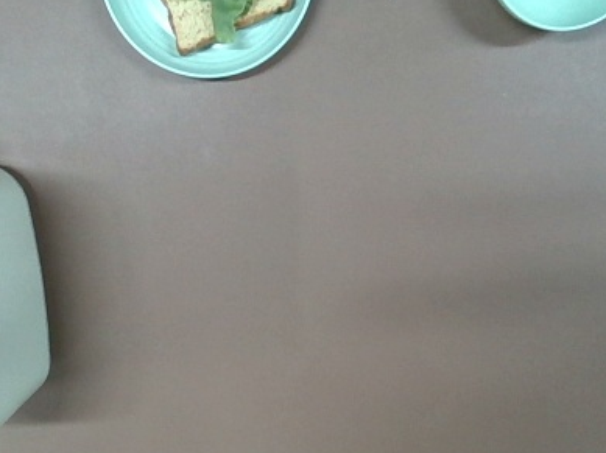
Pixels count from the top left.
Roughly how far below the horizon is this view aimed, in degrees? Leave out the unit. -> 81
